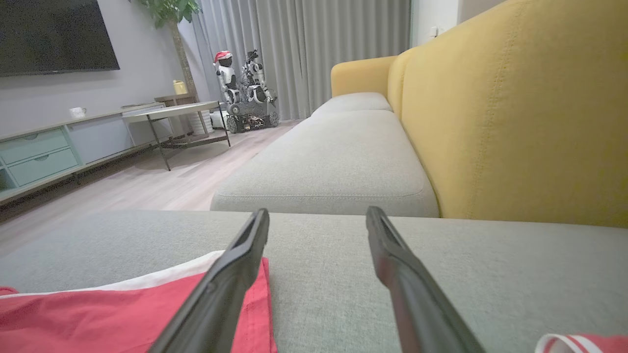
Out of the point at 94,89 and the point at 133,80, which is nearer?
the point at 94,89

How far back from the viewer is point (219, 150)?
2453mm

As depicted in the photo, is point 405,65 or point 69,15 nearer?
point 405,65

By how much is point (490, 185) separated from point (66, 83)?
3058mm

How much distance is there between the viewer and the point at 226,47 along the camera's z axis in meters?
3.511

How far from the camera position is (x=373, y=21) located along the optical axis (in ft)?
9.884

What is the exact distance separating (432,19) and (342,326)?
243.0cm

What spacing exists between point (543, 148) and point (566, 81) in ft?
0.309

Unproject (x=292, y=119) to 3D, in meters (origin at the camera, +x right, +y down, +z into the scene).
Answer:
(-0.345, -1.191, 3.768)

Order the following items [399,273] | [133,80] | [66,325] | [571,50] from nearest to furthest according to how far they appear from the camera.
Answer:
1. [399,273]
2. [66,325]
3. [571,50]
4. [133,80]

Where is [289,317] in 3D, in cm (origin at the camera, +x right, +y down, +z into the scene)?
(-2.2, 10.8, 21.4)

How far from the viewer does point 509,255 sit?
0.263 metres

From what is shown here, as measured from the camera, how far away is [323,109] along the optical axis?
1.797m

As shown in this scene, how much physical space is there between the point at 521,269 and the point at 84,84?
317.6 cm

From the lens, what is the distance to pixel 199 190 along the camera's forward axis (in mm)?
1540

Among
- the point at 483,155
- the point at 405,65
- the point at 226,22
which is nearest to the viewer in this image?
the point at 483,155

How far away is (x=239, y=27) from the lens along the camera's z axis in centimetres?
336.6

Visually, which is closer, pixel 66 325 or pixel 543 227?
pixel 66 325

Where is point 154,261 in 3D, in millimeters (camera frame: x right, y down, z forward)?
(-207, 85, 311)

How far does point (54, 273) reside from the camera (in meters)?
0.315

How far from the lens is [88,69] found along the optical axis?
2.077 meters

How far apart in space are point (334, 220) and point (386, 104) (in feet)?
5.115

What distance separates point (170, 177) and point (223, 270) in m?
2.078
